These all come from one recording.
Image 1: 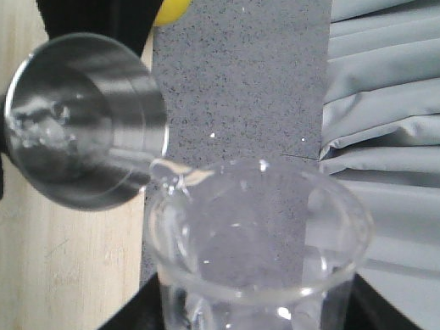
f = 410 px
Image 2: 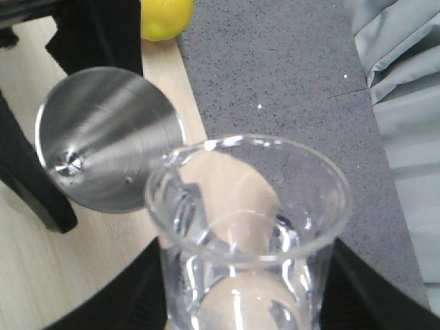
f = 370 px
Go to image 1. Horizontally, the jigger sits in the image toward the left.
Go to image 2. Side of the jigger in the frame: left.
